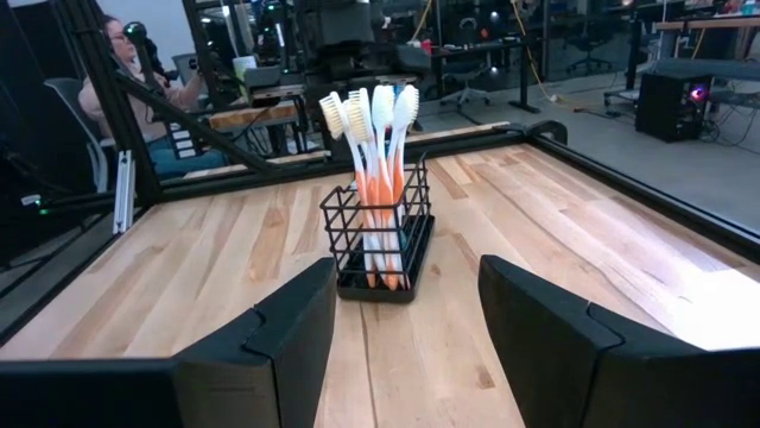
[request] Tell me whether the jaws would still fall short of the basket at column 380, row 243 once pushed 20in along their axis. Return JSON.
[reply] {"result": false}
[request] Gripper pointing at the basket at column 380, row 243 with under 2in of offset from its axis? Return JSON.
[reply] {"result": false}
